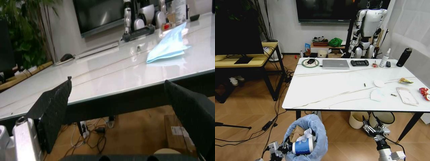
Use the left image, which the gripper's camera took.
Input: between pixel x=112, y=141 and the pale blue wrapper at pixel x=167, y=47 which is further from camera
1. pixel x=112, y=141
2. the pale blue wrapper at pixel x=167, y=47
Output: 1
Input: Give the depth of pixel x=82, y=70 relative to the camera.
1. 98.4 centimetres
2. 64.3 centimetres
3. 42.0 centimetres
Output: 3
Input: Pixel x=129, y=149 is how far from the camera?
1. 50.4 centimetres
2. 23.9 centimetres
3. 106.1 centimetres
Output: 3
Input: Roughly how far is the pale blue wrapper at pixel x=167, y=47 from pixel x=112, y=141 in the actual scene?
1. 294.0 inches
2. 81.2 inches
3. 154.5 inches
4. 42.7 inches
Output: 4
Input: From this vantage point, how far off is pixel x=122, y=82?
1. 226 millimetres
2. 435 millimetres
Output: 1
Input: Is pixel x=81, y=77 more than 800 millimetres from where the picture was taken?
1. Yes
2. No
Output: 2
